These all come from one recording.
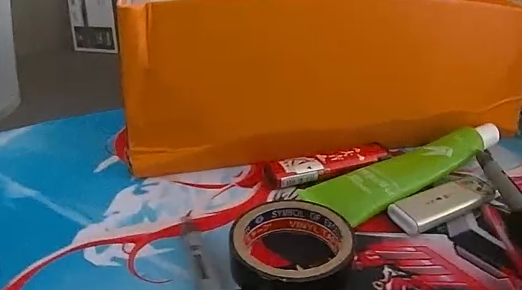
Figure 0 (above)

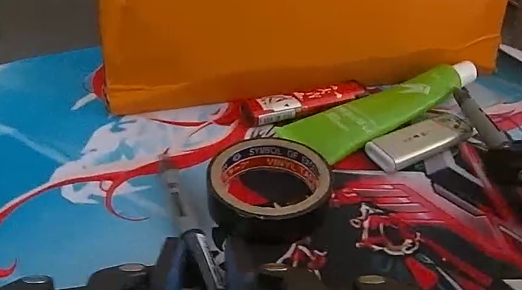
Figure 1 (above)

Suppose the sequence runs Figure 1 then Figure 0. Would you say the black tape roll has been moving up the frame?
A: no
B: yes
A
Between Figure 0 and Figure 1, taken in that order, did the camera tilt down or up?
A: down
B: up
A
